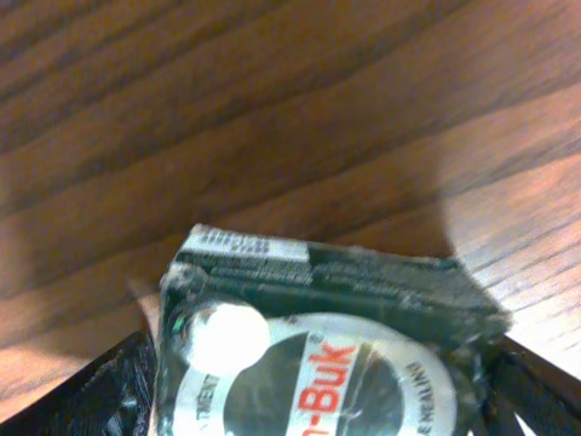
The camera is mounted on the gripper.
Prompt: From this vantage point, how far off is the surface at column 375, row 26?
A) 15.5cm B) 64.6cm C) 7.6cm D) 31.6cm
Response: C) 7.6cm

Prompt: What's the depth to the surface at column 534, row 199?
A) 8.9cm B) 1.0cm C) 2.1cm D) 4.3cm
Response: A) 8.9cm

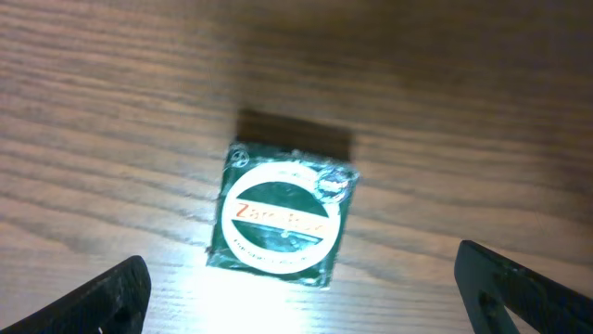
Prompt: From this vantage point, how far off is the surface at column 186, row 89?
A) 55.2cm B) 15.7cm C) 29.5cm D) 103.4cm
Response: B) 15.7cm

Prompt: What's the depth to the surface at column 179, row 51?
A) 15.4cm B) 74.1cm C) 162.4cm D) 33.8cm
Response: A) 15.4cm

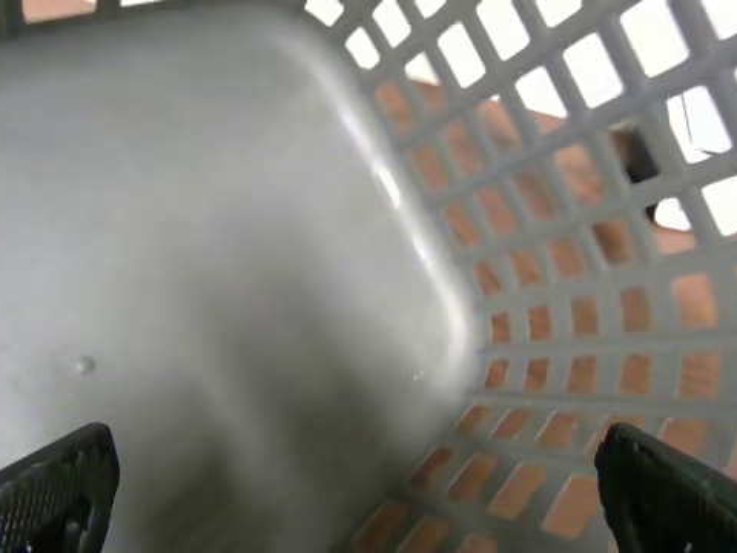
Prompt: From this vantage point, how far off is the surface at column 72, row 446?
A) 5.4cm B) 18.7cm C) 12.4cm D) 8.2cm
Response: D) 8.2cm

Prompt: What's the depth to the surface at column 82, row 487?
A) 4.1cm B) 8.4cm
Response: B) 8.4cm

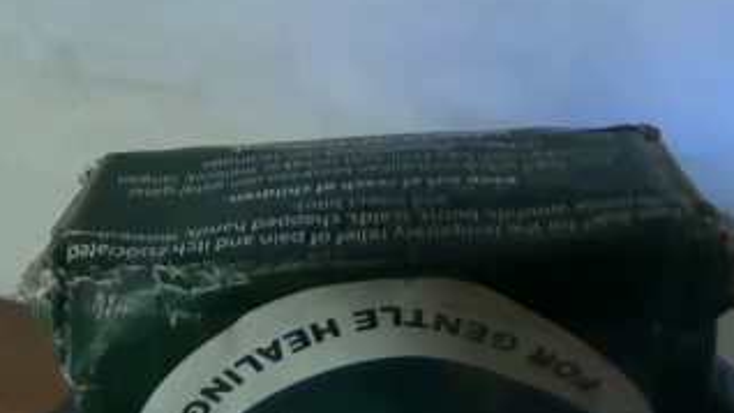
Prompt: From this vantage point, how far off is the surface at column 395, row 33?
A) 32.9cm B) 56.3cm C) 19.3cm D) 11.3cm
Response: C) 19.3cm

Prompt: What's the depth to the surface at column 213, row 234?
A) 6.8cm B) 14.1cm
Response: A) 6.8cm

